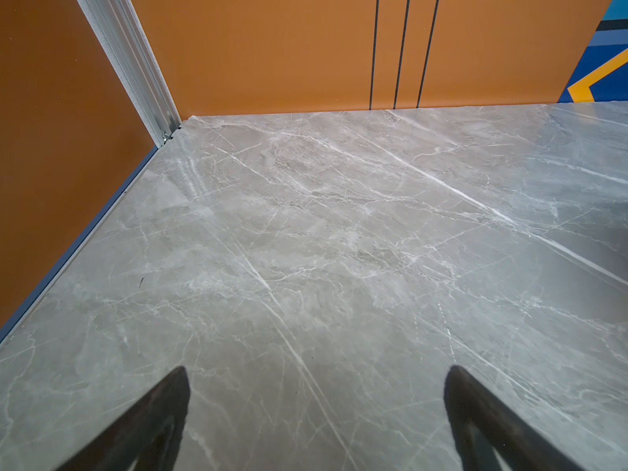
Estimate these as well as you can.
[request] What distance is point (300,33) from the camera at?
[reply] Roughly 355 mm
[request] Along the viewing direction, how far away is point (246,442)?
[reply] Roughly 145 mm
[request] So how far away from us is point (565,28) in this picture?
[reply] Roughly 326 mm
[request] Distance between point (446,236) and point (277,283) please
[reply] Roughly 147 mm
[request] How much farther off is point (126,67) than point (446,236)?
[reply] Roughly 150 mm
[request] Kindly provide the distance between point (126,67) and point (246,442).
[reply] Roughly 457 mm
